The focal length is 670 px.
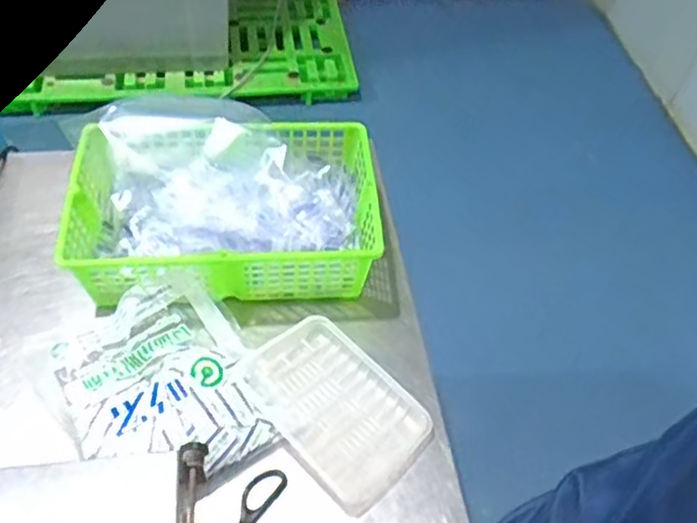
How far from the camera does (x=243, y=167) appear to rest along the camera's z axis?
851 millimetres

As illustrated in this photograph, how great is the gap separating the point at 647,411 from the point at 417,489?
93.6cm

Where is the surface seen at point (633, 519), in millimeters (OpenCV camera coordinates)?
(147, 133, 345)

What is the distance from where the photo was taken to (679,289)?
1291 millimetres

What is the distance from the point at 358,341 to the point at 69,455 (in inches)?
12.57

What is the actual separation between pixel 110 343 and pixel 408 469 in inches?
13.24

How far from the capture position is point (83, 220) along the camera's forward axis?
2.525ft

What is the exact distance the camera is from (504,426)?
1.587 m

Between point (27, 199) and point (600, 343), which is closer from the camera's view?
point (27, 199)

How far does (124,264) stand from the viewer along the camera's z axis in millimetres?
725

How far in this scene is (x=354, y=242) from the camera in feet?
2.633

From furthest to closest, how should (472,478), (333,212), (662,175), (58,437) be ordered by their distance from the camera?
(472,478)
(662,175)
(333,212)
(58,437)

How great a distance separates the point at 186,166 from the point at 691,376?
1.058 m

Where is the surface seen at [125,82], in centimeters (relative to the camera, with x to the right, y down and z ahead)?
(-78.2, -62.9, 235.2)

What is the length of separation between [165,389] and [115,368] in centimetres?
7.2

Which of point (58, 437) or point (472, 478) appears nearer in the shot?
point (58, 437)

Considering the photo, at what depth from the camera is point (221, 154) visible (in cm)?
84.3

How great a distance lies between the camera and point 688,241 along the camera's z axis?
1183mm

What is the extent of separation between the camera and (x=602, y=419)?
4.814 feet

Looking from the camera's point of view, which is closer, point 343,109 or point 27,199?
point 27,199

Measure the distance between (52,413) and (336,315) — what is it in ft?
1.043

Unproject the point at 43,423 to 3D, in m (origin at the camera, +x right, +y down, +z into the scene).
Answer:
(-0.307, 0.163, 0.674)

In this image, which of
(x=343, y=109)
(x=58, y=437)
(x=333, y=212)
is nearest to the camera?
(x=58, y=437)
